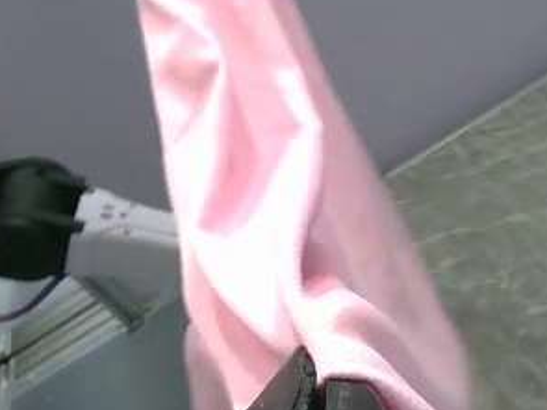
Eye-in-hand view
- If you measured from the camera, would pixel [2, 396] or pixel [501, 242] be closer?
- Pixel [501, 242].
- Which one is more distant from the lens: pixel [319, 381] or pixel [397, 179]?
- Pixel [397, 179].
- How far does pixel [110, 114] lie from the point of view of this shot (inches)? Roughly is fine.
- 33 inches.
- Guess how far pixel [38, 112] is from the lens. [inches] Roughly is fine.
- 32 inches.
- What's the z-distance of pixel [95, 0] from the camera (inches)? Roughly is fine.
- 30 inches.
